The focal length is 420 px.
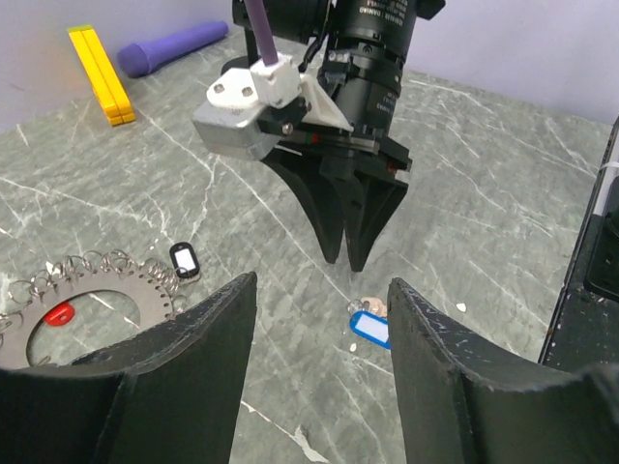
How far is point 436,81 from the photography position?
2.235 feet

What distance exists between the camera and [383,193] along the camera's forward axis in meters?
0.317

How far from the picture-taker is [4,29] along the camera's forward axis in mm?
560

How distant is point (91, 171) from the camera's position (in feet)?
1.722

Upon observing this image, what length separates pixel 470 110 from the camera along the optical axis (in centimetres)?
61.1

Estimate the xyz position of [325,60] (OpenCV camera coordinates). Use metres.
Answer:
(0.011, -0.113, 0.275)

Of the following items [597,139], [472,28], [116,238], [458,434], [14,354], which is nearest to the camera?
[458,434]

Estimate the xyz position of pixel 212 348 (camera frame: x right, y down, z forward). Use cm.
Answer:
(-2.2, 2.7, 9.8)

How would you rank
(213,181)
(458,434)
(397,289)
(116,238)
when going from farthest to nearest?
1. (213,181)
2. (116,238)
3. (397,289)
4. (458,434)

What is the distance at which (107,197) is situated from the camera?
19.30 inches

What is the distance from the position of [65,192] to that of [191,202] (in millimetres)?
151

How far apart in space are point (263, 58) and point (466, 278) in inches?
11.45

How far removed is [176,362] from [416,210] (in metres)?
0.410

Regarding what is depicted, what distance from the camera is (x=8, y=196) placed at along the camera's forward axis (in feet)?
1.623

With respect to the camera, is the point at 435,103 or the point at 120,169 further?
the point at 435,103

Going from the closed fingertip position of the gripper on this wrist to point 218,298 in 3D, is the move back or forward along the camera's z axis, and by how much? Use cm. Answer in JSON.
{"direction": "back", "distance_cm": 3.0}

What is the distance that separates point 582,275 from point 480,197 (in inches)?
5.37

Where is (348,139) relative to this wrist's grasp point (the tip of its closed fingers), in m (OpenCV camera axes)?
(0.019, -0.074, 0.100)

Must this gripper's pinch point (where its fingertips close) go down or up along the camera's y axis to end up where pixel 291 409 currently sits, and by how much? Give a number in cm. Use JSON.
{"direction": "down", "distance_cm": 11.3}

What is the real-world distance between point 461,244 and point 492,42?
410mm

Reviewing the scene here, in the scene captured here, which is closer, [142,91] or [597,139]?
[597,139]

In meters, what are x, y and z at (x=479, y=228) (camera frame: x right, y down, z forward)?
(0.183, -0.004, 0.436)

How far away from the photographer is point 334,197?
312 millimetres

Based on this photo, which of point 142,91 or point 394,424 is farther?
point 142,91

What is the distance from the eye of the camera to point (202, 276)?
1.320 ft

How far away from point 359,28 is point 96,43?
479 mm

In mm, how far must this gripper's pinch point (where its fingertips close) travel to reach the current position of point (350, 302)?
233
